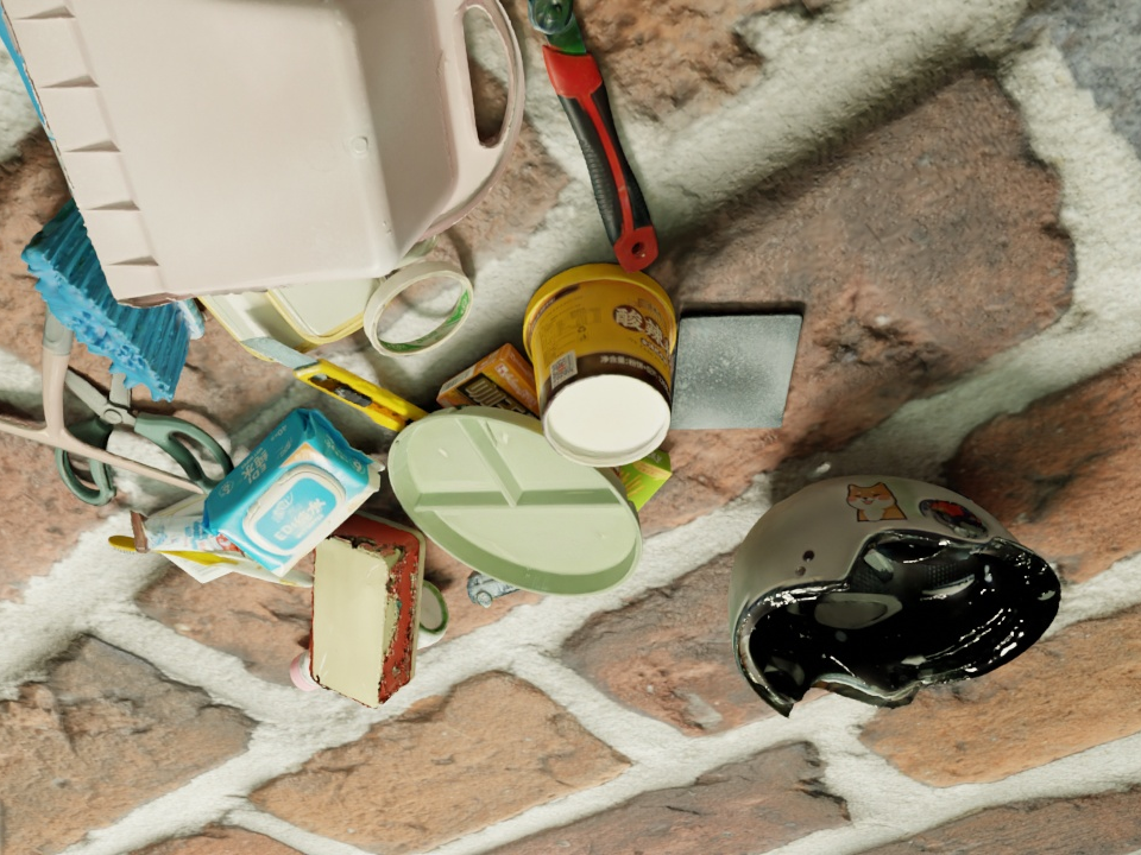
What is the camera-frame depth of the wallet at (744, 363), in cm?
88.0
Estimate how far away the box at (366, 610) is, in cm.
99.8
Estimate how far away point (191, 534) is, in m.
0.96
